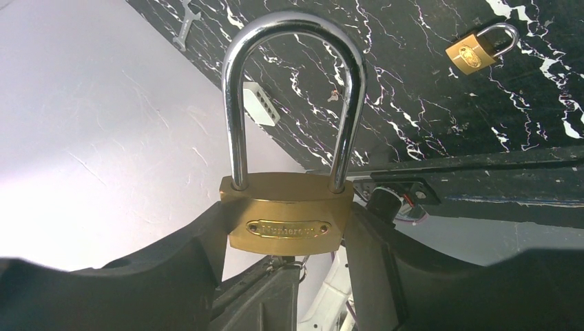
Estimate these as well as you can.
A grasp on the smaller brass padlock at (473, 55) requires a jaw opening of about 0.032 m.
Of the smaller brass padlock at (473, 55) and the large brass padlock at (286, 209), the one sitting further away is the smaller brass padlock.
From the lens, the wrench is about 0.530 m away.
